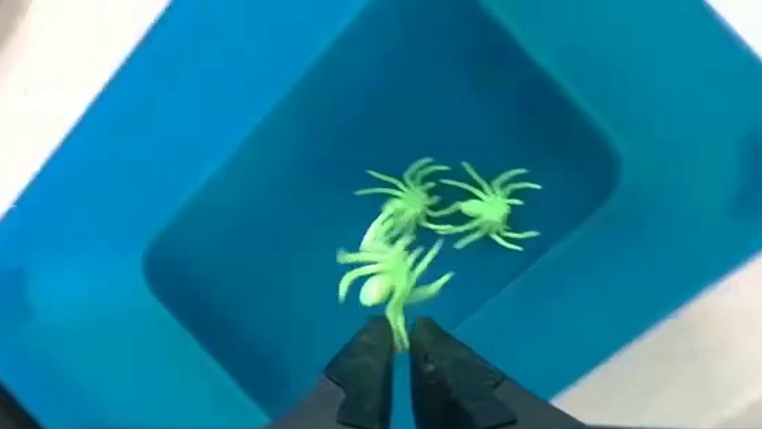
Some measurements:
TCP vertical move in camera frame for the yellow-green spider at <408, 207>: up
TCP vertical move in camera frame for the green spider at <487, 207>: up
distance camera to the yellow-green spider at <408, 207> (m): 0.163
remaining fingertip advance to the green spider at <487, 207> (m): 0.060
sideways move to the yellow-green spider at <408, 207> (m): right: 0.006
